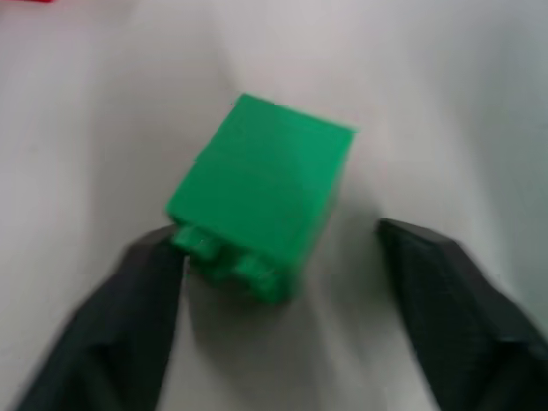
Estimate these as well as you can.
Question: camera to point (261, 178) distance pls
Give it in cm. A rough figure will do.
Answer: Approx. 8 cm.

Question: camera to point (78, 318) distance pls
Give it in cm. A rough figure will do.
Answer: Approx. 6 cm.

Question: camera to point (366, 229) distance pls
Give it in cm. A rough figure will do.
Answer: Approx. 10 cm.

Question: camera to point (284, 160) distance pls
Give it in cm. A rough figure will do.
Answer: Approx. 9 cm.

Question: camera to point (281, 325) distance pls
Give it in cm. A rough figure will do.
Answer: Approx. 9 cm.

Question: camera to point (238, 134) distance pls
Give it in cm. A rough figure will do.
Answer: Approx. 9 cm.

